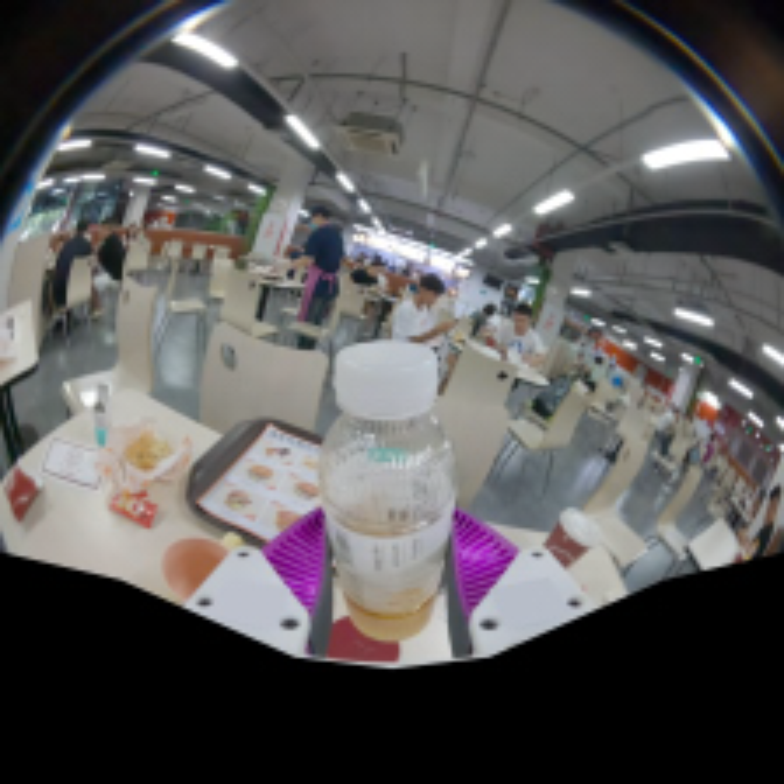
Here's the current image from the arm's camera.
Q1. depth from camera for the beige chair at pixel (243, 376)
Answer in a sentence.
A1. The camera is separated from the beige chair at pixel (243, 376) by 29.1 inches.

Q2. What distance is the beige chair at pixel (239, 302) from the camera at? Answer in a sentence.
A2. The range from the camera to the beige chair at pixel (239, 302) is 76.4 inches.

